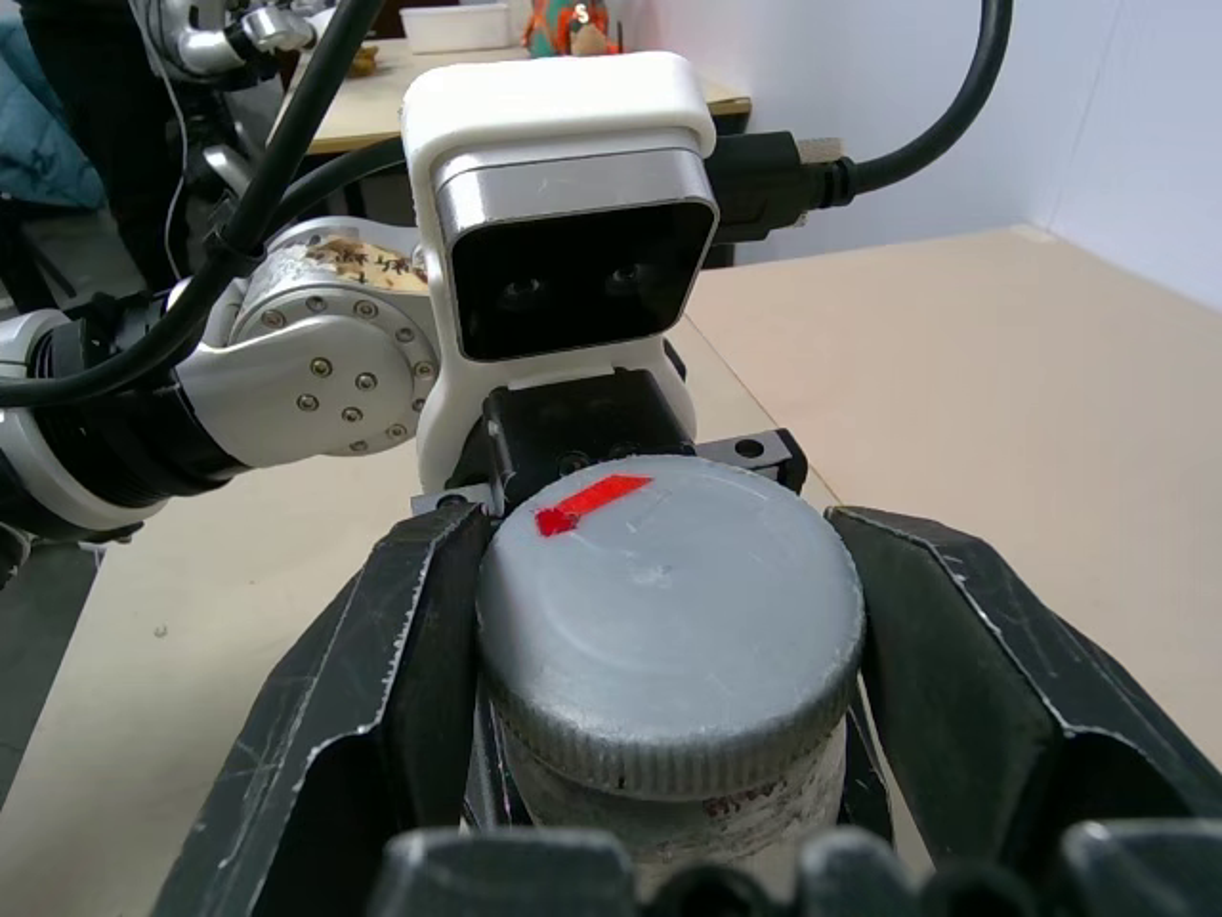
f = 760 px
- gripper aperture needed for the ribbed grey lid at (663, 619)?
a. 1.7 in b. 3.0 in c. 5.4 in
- a. 1.7 in
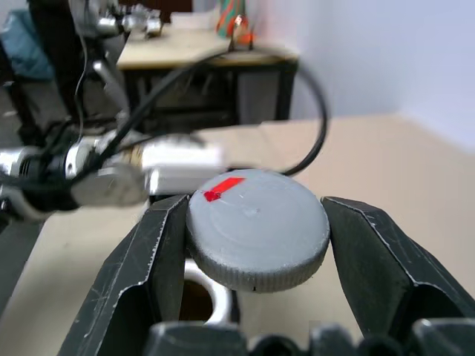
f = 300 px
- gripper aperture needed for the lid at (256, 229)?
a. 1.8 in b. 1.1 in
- a. 1.8 in
